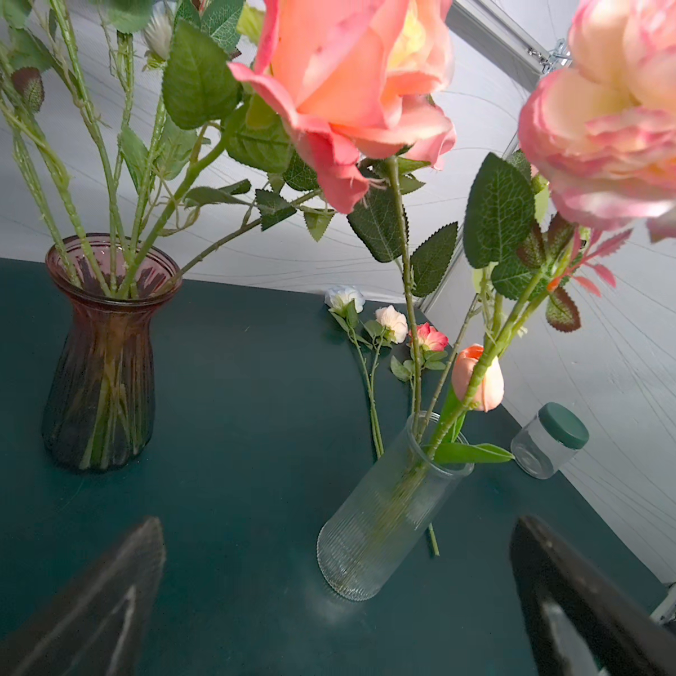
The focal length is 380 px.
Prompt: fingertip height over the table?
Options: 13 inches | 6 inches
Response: 13 inches

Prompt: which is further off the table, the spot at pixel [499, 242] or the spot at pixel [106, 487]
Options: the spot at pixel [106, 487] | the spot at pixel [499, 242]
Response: the spot at pixel [499, 242]

